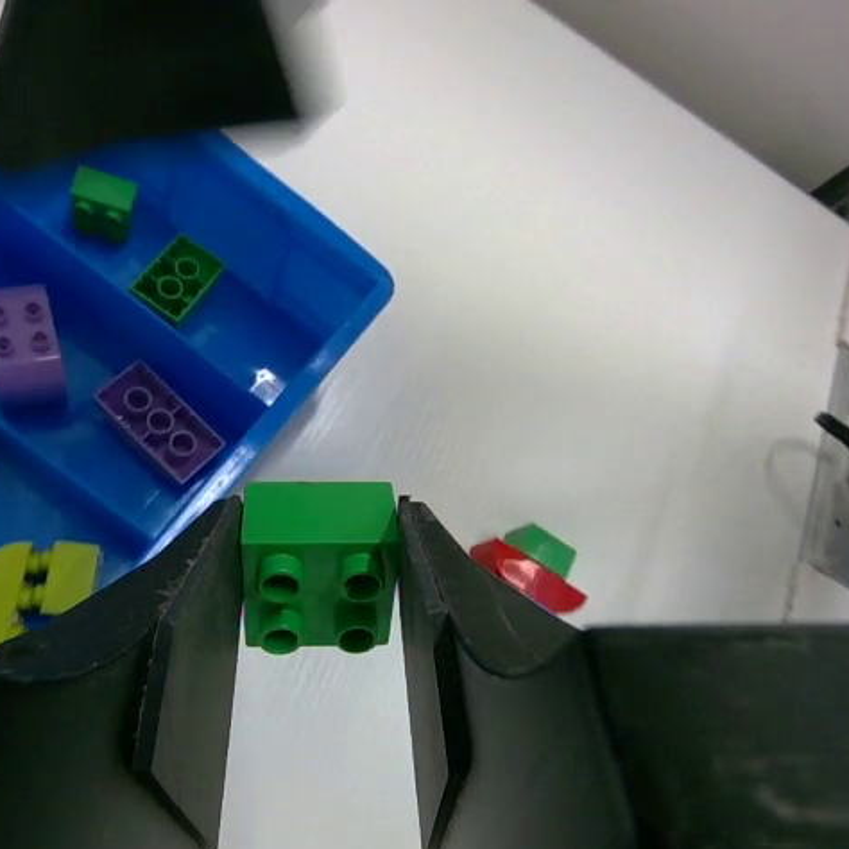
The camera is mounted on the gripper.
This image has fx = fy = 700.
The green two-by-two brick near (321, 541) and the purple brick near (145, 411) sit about 24.7 cm from each other.
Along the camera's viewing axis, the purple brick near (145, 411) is 35.5 cm out.
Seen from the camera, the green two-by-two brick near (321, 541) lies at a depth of 13.2 cm.
